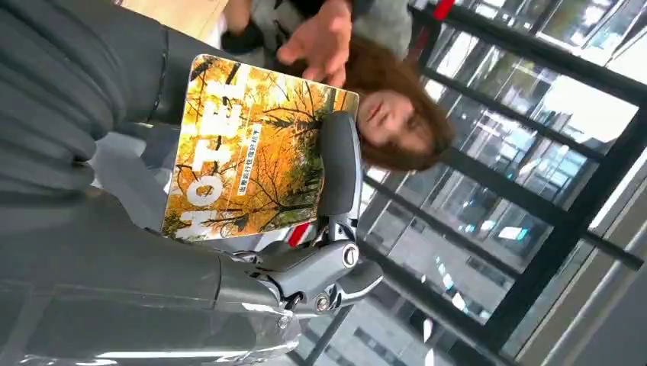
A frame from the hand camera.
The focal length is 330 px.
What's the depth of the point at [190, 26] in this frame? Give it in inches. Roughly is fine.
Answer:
The depth is 24 in.
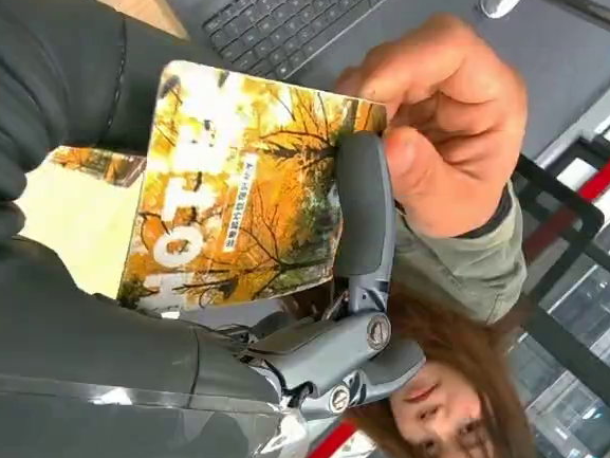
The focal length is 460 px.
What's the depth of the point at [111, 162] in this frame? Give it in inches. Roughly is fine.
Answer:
The depth is 18 in.
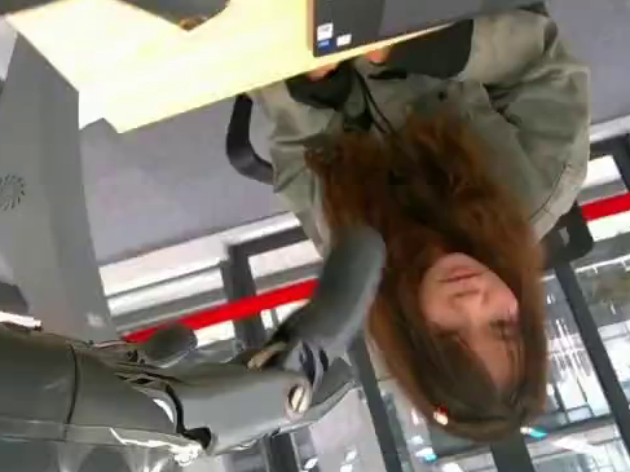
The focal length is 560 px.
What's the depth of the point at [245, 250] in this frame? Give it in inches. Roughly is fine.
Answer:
The depth is 150 in.
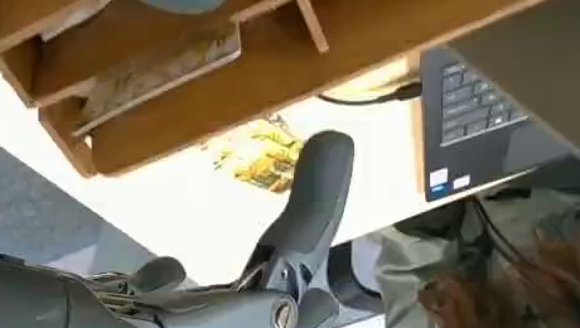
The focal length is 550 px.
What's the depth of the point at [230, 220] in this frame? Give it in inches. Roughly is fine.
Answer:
The depth is 21 in.
